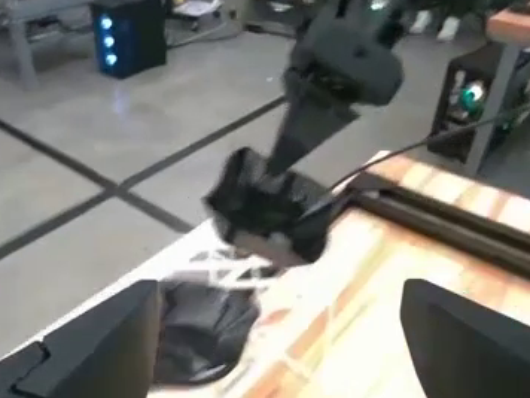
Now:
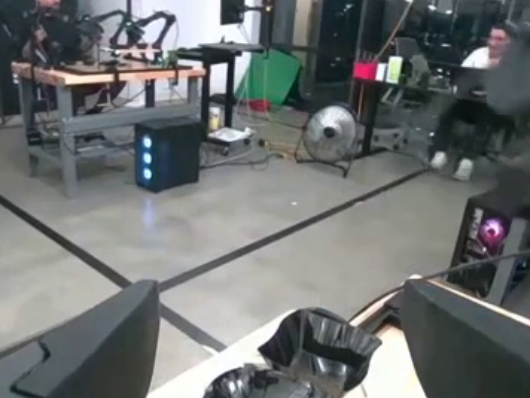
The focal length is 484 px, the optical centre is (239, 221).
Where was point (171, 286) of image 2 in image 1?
[147, 177]
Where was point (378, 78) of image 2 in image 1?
out of view
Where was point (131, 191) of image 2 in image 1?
[95, 80]
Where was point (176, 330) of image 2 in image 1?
[154, 221]
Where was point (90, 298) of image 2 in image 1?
[63, 197]
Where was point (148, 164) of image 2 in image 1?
[110, 48]
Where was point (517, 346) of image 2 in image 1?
on the gripper
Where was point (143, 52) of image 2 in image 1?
out of view
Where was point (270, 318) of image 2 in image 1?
hidden
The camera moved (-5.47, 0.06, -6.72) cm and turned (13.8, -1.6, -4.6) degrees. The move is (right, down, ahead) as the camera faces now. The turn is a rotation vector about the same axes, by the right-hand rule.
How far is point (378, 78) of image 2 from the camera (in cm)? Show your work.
In image 1: out of view, so can't triangulate
Depth by eye ≈ 414.8 cm
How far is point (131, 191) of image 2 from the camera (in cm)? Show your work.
In image 1: (95, 80)
Lens distortion: small
With the camera's turn undone = (95, 80) rotated by (-13.8, 1.6, 4.6) degrees = (122, 191)
Shift in x = 122 - 131 = -9 px, too small to triangulate
Depth by eye ≈ 368.6 cm
